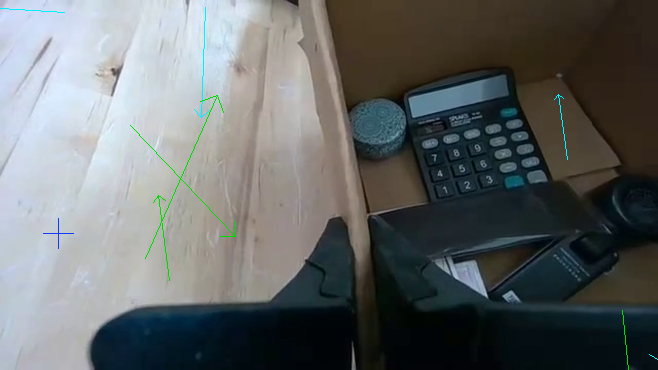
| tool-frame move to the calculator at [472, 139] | 90 millimeters to the right, 5 millimeters up and 134 millimeters forward |
